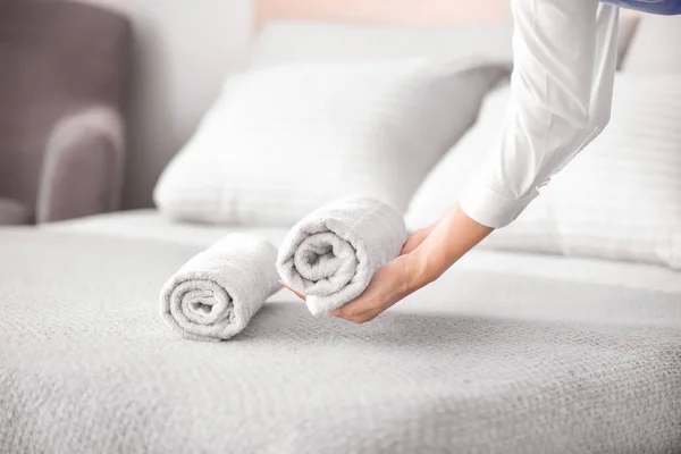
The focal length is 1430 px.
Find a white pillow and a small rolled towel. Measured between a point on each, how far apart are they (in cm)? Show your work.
White pillow: pixel (321, 137), depth ≈ 259.2 cm
Small rolled towel: pixel (339, 251), depth ≈ 161.2 cm
Difference across the image ≈ 19.2 cm
Depth difference = 259.2 − 161.2 = 98.0 cm
Straight-line distance = √(difference across the image² + depth difference²) = √(19.2² + 98.0²) = 99.9 cm
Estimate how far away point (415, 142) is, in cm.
261.1
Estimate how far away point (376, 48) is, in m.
2.96
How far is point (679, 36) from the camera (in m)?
2.48
